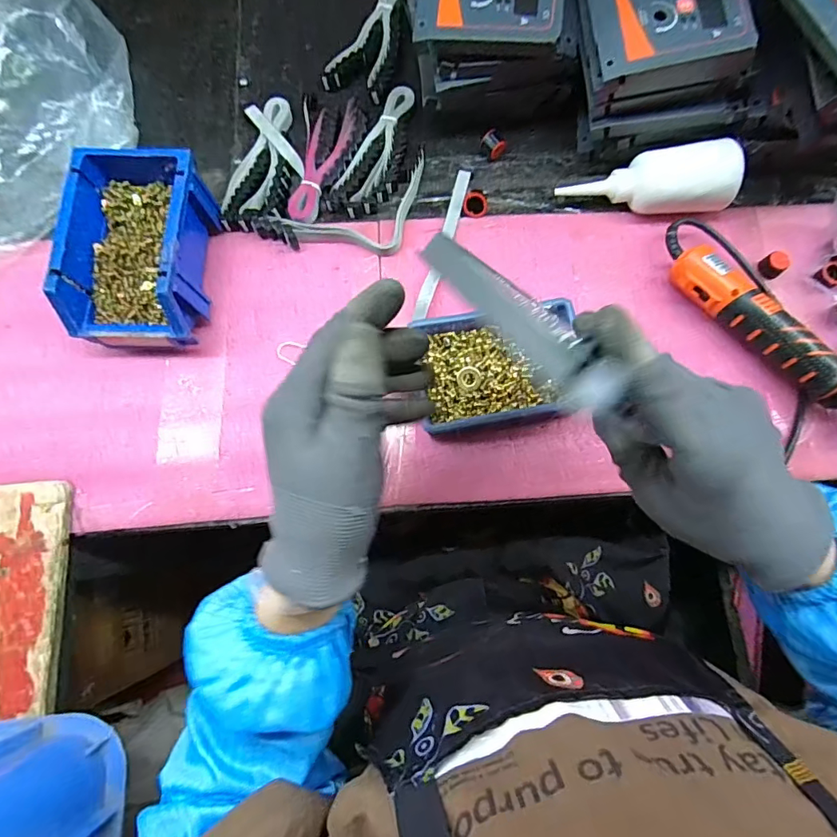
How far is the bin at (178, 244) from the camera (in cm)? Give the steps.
Edges: (133, 149), (133, 347)
Actual size ≈ 17.5 cm
Size in pixels = 347 − 149 = 198 px
Focal length ≈ 480 px
Distance from the camera = focal length × actual size ÷ size in pixels = 480 × 17.5 ÷ 198 = 42.4 cm
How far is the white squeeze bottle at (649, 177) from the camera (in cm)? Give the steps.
Edges: (553, 195), (745, 162)
Actual size ≈ 19.1 cm
Size in pixels = √((745 − 553)² + (195 − 162)²) = 195 px
Distance from the camera = focal length × actual size ÷ size in pixels = 480 × 19.1 ÷ 195 = 47.0 cm
